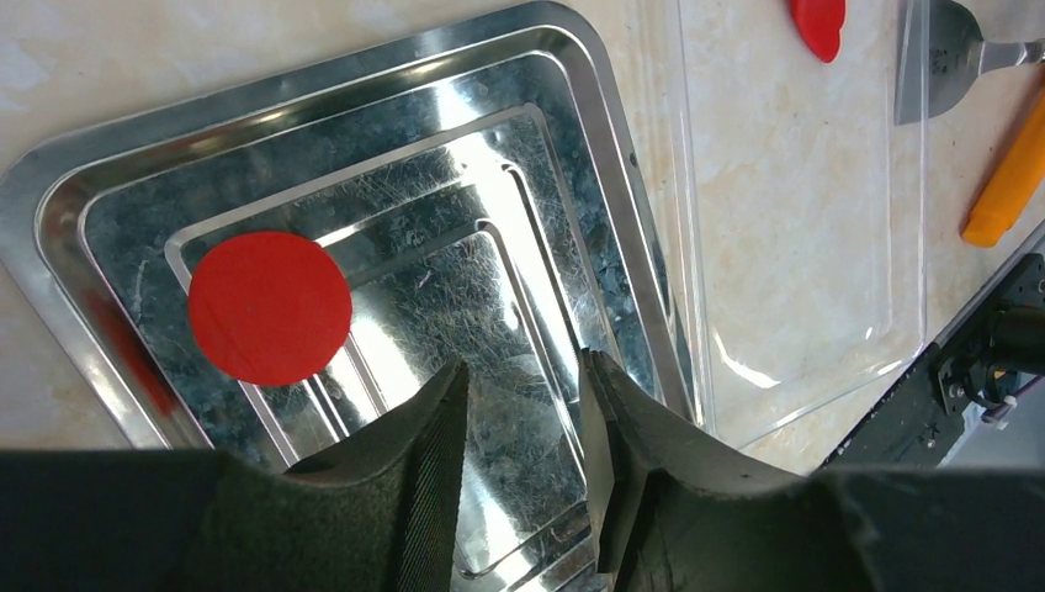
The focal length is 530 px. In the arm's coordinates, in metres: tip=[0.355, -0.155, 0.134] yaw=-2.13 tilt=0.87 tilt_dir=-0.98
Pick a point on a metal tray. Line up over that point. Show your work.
Metal tray: pixel (75, 185)
Going straight down, the gripper lands at: (423, 314)
Gap right in the picture ≈ -0.127 m
Gap up in the picture ≈ 0.054 m
Picture right, in the arm's axes = (cos(yaw), sin(yaw)) = (cos(-2.13), sin(-2.13)) = (-0.531, -0.848)
Picture up, in the arm's axes = (-sin(yaw), cos(yaw)) = (0.848, -0.531)
Move = gap right · picture right + gap up · picture up = -0.127 · (-0.531, -0.848) + 0.054 · (0.848, -0.531) = (0.113, 0.079) m
New position = tip + move = (0.355, -0.155) + (0.113, 0.079) = (0.468, -0.076) m
Length of the move = √(0.113² + 0.079²) = 0.138 m
Already lined up (within 0.02 m)? 0.138 ≥ 0.02, so no
